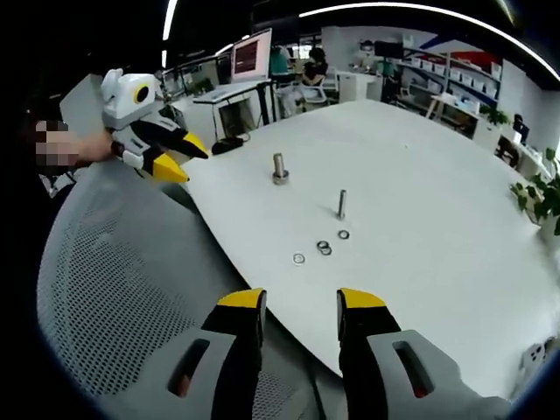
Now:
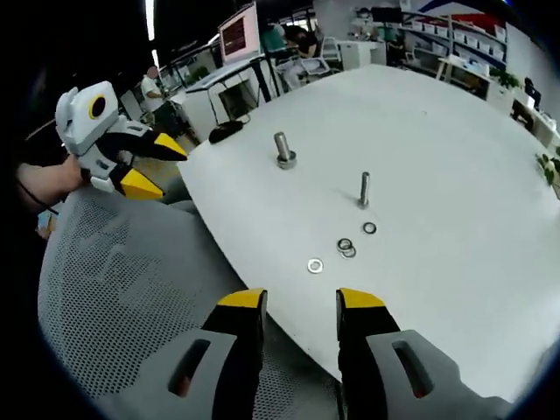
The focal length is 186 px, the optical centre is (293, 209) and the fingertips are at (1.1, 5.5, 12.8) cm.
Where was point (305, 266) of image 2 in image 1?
[290, 259]
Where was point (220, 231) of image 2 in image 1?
[219, 231]
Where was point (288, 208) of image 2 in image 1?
[279, 215]
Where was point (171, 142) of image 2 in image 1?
[197, 141]
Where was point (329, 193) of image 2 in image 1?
[313, 206]
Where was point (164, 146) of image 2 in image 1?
[192, 144]
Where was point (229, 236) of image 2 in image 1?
[228, 234]
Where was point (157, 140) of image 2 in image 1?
[186, 137]
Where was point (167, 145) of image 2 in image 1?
[194, 143]
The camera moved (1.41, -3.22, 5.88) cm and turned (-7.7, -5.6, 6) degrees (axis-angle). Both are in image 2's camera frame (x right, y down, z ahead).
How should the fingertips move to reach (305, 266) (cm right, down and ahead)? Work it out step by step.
Match in image 1: (290, 259)
Lens distortion: small
With the camera's turn undone = (290, 259) rotated by (7.7, 5.6, -6) degrees = (312, 232)
Shift in y = 232 − 266 = -34 px
Pixels from centre = 232 − 209 = 23 px
Depth = (focal length × move down − pixels from centre × move ahead) ÷ shift = (186 × (-3.22) − 23 × 5.88) ÷ (-34) = (-598.92 − 135.24) ÷ (-34) = -734.16 ÷ (-34) = 21.6 cm
Right of the camera ≈ 1.5 cm
Down from the camera ≈ 6.9 cm
Offset = (right, down, depth) − fingertips = (1.5, 6.9, 21.6) − (1.1, 5.5, 12.8) = (0.4, 1.4, 8.8) cm
If I closed now, would that point be between the fingertips? no
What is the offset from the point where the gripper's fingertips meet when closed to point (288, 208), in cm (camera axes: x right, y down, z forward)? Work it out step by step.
Match in image 1: (279, 215)
Lens distortion: small
With the camera's turn undone = (279, 215) rotated by (7.7, 5.6, -6) degrees = (297, 190)
Shift in y = 190 − 208 = -18 px
Pixels from centre = 190 − 209 = -19 px
Depth = (focal length × move down − pixels from centre × move ahead) ÷ shift = (186 × (-3.22) − (-19) × 5.88) ÷ (-18) = (-598.92 − (-111.72)) ÷ (-18) = -487.2 ÷ (-18) = 27.1 cm
Right of the camera = (x − centre x) × depth ÷ focal length = (288 − 293) × 27.1 ÷ 186 = -0.7 cm
Down from the camera = (y − centre y) × depth ÷ focal length = (208 − 209) × 27.1 ÷ 186 = -0.1 cm
Offset = (right, down, depth) − fingertips = (-0.7, -0.1, 27.1) − (1.1, 5.5, 12.8) = (-1.8, -5.6, 14.3) cm
If I closed now, would that point be between the fingertips? no
